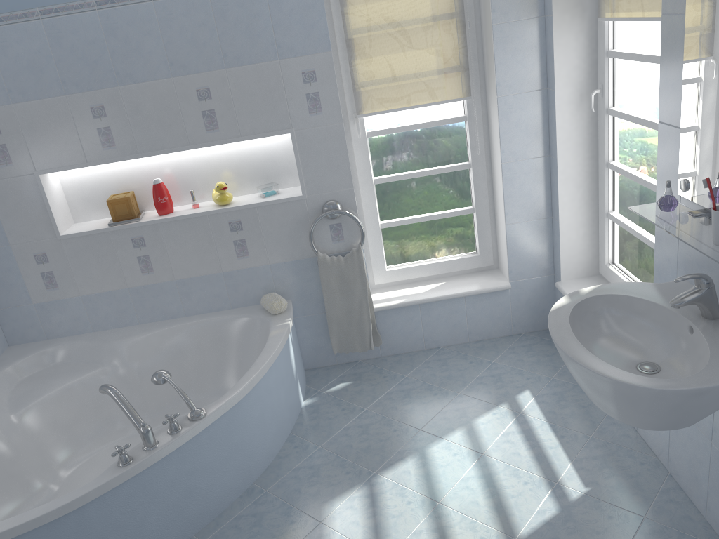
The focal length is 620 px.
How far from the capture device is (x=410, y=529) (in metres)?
2.35

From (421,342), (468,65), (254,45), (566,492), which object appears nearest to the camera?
(566,492)

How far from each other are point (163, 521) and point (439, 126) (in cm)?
227

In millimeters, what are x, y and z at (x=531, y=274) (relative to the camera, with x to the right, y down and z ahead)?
(945, 25, 3413)

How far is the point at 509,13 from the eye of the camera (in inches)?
114

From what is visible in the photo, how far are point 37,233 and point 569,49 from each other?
2747mm

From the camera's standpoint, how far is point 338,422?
3.04m

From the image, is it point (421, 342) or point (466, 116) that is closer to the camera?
point (466, 116)

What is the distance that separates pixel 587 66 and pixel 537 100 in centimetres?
27

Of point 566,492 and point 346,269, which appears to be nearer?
point 566,492

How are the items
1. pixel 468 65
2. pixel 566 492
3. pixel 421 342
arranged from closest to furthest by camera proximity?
pixel 566 492 → pixel 468 65 → pixel 421 342

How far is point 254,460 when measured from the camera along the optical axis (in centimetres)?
272

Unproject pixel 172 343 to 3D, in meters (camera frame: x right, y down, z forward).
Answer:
(-0.98, 0.39, 3.27)

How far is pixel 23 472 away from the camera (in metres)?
2.78

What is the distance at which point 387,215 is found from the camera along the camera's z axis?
11.3 ft

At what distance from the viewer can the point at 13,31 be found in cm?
280

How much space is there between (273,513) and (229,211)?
57.8 inches

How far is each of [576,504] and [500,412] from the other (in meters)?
0.63

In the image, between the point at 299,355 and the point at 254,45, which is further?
the point at 299,355

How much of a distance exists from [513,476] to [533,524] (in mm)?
257

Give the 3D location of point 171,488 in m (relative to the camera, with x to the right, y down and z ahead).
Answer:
(-0.72, 0.84, 2.38)

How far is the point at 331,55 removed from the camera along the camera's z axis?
2924mm

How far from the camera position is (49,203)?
3.10m
